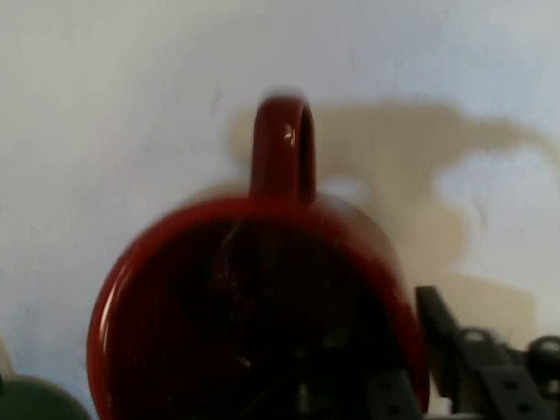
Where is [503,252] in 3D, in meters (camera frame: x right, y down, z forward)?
(0.089, 0.017, 0.235)

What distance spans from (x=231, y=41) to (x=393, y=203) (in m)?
0.09

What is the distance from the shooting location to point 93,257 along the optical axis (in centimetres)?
26.3

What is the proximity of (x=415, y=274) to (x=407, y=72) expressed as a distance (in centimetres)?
8.1

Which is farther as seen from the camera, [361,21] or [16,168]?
[16,168]

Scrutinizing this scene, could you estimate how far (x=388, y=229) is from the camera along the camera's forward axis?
24.1 centimetres

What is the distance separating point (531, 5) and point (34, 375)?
10.31 inches

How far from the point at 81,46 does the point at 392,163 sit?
0.14 meters

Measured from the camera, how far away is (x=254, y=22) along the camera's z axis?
9.38 inches

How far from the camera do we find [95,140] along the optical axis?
0.26 m

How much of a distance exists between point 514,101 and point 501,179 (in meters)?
0.03

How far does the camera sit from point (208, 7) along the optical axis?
0.24m

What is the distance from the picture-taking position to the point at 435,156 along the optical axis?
0.23 m

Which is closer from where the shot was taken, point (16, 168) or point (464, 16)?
point (464, 16)

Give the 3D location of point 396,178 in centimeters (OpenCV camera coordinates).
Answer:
(4.7, -1.3, 23.7)

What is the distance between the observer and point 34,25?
25.3 centimetres

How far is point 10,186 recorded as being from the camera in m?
0.27

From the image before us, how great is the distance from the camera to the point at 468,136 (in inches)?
9.09

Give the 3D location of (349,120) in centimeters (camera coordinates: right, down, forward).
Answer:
(2.8, -3.6, 23.7)

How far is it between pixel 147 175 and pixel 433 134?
12.0 cm

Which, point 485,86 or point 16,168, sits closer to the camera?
point 485,86
